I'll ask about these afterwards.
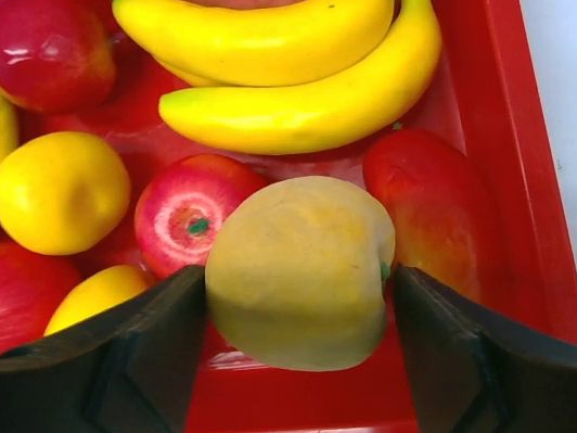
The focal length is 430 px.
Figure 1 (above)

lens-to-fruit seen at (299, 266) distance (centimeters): 12.0
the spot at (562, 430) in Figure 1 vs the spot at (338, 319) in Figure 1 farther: spot at (338, 319) in Figure 1
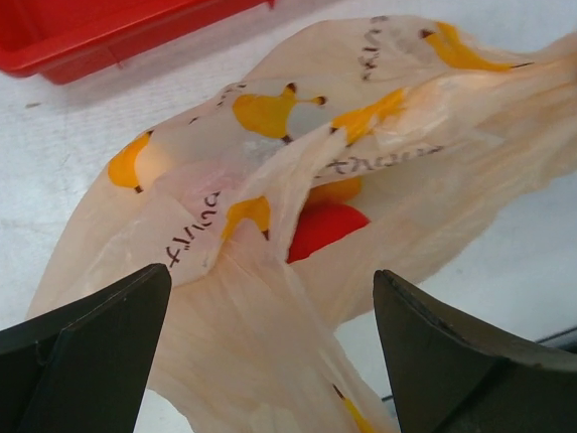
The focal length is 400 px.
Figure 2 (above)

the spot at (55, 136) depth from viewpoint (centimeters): 33.9
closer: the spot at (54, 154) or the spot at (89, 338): spot at (89, 338)
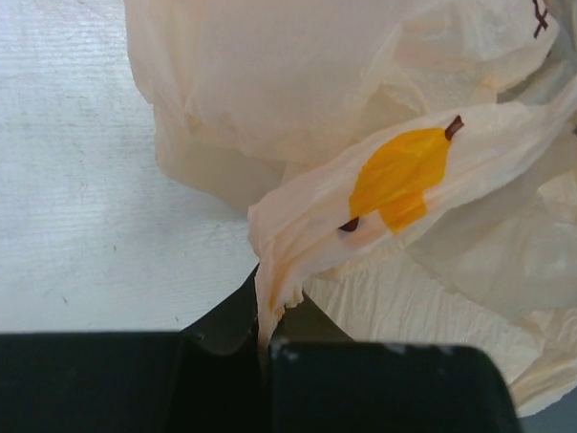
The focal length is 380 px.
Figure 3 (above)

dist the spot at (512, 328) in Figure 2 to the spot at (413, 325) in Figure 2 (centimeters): 35.3
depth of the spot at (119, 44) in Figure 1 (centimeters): 28.5
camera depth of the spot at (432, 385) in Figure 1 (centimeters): 10.5
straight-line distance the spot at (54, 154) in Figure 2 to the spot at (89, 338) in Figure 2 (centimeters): 30.0
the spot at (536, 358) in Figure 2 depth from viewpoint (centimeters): 6.9
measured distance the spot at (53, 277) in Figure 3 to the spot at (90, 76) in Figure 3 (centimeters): 12.6
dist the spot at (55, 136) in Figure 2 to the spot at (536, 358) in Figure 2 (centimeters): 37.7
